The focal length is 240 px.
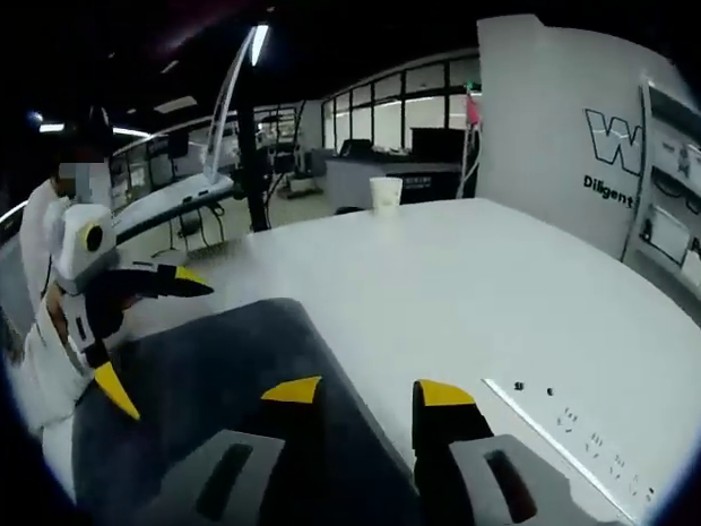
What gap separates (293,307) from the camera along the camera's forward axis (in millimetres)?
247

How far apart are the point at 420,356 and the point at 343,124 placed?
250.14 inches

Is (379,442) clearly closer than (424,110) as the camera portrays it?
Yes

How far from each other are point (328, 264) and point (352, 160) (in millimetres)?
2112

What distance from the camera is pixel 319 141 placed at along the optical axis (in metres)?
5.967

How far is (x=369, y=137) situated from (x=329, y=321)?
528.9 centimetres

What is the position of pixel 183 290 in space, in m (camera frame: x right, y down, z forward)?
(-0.173, 0.026, 0.202)

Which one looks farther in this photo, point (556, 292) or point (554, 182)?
point (554, 182)

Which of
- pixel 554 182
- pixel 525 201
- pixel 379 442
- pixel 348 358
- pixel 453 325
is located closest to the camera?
pixel 379 442

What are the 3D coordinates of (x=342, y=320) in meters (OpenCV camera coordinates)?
(-0.009, 0.058, 0.238)

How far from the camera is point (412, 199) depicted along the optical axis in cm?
209.7

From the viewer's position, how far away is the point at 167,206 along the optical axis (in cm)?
24.9

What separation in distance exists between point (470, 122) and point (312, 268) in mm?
2357

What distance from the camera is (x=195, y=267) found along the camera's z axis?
348 mm

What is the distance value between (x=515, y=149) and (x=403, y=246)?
2284 millimetres

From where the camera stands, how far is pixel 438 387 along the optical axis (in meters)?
0.090

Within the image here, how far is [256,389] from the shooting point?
15.7 centimetres

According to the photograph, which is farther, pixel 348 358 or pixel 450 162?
pixel 450 162

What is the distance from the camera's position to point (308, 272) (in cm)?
32.4

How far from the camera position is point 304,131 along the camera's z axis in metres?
5.641

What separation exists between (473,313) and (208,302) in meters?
0.317

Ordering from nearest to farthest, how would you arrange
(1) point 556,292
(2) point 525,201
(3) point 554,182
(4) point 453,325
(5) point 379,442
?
(5) point 379,442 → (4) point 453,325 → (1) point 556,292 → (3) point 554,182 → (2) point 525,201

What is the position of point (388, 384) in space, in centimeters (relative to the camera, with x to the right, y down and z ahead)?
(2.9, 9.4, 16.8)
